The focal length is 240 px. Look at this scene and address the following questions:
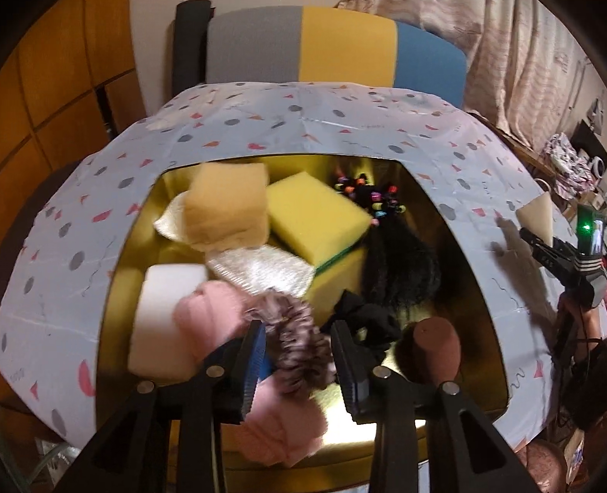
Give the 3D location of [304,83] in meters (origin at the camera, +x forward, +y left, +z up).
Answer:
(0.761, -0.010, 0.639)

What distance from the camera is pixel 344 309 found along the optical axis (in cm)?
13.2

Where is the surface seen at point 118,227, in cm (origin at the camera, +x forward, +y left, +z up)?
(23.7, 23.7, 3.0)

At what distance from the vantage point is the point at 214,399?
0.06 metres

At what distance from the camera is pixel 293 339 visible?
0.12 metres

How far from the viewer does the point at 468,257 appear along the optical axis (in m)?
0.24

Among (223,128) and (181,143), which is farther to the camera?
(223,128)

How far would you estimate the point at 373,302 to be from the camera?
0.560 feet

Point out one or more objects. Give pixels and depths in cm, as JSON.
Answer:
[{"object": "gold box", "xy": [472, 303], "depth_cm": 15.0}, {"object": "white sponge block", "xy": [164, 326], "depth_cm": 14.5}, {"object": "yellow sponge", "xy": [314, 222], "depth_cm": 20.0}, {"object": "mauve satin scrunchie", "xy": [298, 342], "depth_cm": 12.3}]

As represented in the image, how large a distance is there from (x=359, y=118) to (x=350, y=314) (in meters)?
0.51

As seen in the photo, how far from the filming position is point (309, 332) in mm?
127

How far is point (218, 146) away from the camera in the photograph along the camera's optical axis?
0.35 m

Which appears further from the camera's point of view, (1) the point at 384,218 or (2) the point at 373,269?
(1) the point at 384,218

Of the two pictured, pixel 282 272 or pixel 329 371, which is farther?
pixel 282 272

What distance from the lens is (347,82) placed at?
0.78 metres

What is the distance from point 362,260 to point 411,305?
6.5cm

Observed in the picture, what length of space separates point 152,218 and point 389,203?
0.769 feet

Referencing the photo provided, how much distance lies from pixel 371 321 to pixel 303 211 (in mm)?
118
